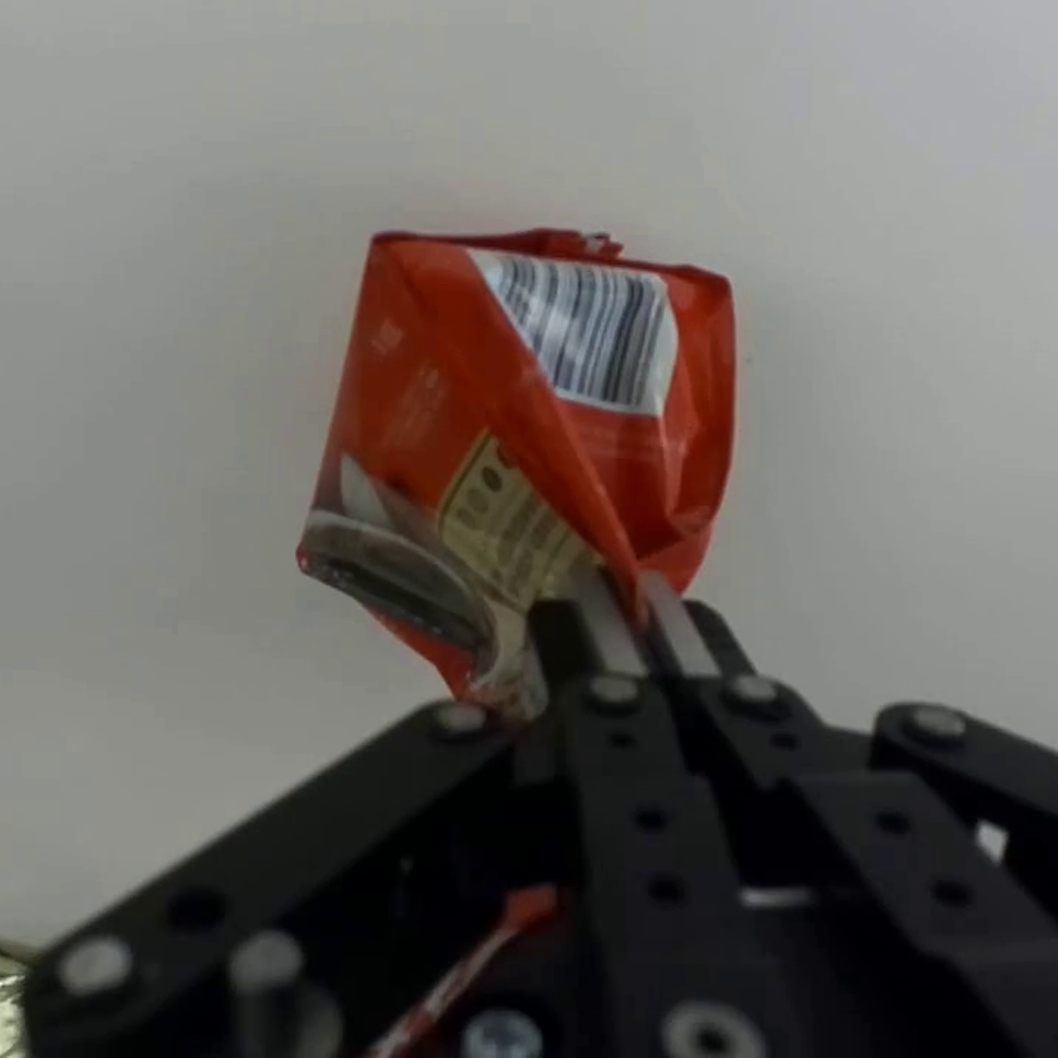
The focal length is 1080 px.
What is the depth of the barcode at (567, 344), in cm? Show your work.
Real span ≈ 2.1 cm
Edge pixels: (561, 396), (578, 262)
Span in the image = √((578 - 561)² + (396 - 262)²) = 135 px
Depth = focal length × real span / span in the image = 1080 × 2.1 / 135 = 16.8 cm
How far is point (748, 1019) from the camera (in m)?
0.073
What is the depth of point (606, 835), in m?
0.097
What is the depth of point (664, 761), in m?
0.111
